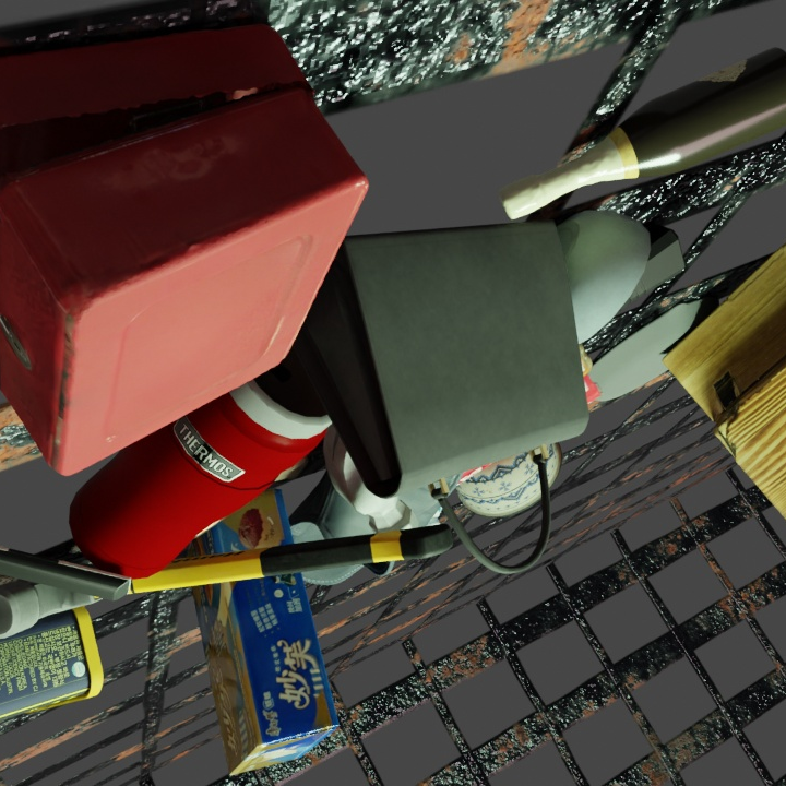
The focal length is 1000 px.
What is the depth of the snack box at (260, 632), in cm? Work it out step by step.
Edges: (230, 516), (289, 762)
True size across the line of sight ≈ 21.7 cm
Apparent size = sqrt((289 - 230)^2 + (762 - 516)^2) = 253 px
Depth = focal length * true size / apparent size = 1000 * 21.7 / 253 = 85.8 cm
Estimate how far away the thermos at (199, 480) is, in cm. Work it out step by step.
Edges: (82, 554), (310, 382)
True size across the line of sight ≈ 17.6 cm
Apparent size = sqrt((310 - 82)^2 + (554 - 382)^2) = 286 px
Depth = focal length * true size / apparent size = 1000 * 17.6 / 286 = 61.5 cm
